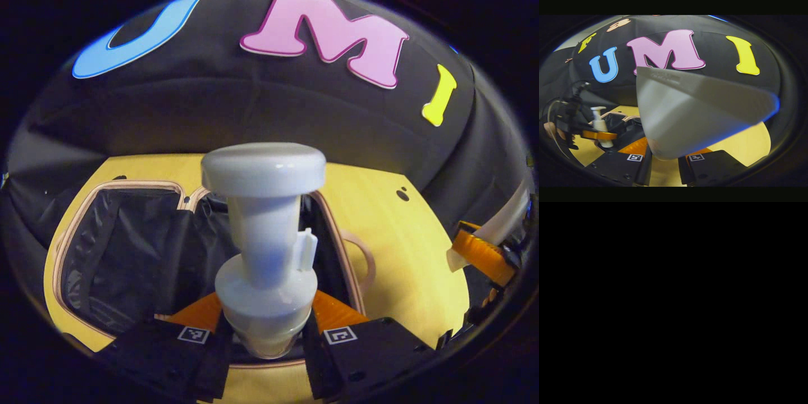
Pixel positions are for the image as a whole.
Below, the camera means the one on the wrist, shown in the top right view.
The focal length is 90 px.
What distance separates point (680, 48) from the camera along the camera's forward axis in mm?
307

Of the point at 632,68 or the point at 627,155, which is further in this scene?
the point at 632,68

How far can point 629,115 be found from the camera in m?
0.506

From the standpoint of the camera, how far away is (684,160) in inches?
2.58

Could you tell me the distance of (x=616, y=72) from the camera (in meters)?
0.438

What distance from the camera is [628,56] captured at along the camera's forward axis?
36.9 cm

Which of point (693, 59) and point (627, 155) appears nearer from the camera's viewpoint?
point (627, 155)

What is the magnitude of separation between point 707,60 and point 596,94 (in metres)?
0.855

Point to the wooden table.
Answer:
(744, 146)

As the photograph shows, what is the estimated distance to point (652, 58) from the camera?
363 mm

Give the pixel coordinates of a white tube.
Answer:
(696, 117)

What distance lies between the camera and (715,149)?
22.4 centimetres

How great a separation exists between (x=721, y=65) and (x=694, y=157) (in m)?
0.412

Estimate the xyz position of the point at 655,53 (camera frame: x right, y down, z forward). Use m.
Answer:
(-0.074, -0.266, 0.341)

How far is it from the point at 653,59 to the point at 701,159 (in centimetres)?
44.4

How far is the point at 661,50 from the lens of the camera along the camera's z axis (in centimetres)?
32.7

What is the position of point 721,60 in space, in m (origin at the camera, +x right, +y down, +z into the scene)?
(0.233, -0.220, 0.294)

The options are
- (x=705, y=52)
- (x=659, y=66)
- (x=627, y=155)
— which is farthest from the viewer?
(x=659, y=66)

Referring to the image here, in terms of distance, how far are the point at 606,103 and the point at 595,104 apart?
15.5 centimetres
